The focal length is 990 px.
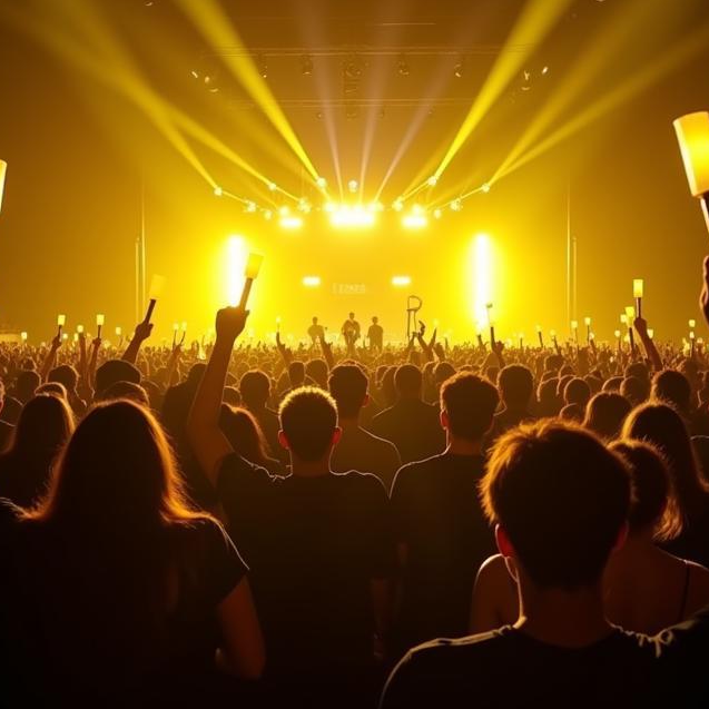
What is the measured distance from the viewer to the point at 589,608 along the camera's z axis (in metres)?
1.85

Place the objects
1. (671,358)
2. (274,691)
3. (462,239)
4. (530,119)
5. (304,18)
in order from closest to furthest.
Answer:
(274,691)
(671,358)
(304,18)
(530,119)
(462,239)

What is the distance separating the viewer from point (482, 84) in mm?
30692

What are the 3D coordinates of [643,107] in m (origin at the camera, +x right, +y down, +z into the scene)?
(9.60, -8.20, 32.89)

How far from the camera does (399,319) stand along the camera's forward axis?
148 ft

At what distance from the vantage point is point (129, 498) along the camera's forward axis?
2.51 metres

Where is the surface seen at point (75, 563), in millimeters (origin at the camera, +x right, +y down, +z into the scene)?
(-682, 511, 2431)

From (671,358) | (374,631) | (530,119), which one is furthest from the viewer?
(530,119)

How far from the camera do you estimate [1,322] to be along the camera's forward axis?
38.1m

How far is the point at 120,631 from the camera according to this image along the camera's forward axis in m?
2.41

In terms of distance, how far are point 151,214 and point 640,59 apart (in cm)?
2052

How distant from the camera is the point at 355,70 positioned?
2689 cm

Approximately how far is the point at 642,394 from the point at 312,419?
5069mm

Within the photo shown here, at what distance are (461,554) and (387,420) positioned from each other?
2809 millimetres

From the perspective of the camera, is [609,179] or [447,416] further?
[609,179]

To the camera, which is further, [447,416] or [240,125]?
[240,125]

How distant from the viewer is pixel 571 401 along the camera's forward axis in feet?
26.8

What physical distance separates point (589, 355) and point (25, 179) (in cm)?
2592

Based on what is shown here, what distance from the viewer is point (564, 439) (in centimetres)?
193

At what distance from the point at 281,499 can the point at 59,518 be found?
57.8 inches

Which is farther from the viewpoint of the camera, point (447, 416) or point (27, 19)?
point (27, 19)

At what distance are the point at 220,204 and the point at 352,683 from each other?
38765 mm

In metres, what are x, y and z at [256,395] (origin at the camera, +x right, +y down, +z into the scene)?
(-0.74, 0.31, 7.55)
